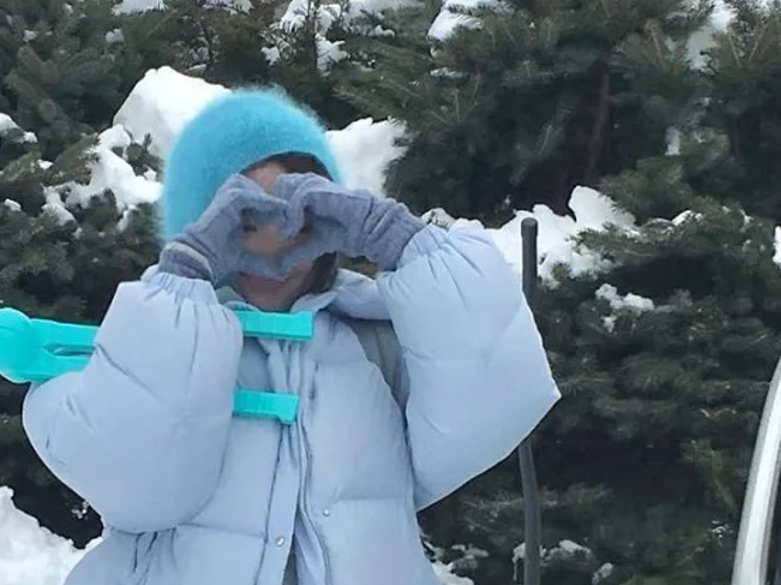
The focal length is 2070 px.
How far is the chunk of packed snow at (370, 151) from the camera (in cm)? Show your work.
Edges: (369, 117), (369, 191)
Real span ≈ 27.5 cm
Apparent span = 191 - 117 = 74 px
Distance from the camera = focal length * real span / apparent span = 2070 * 27.5 / 74 = 769.3 cm
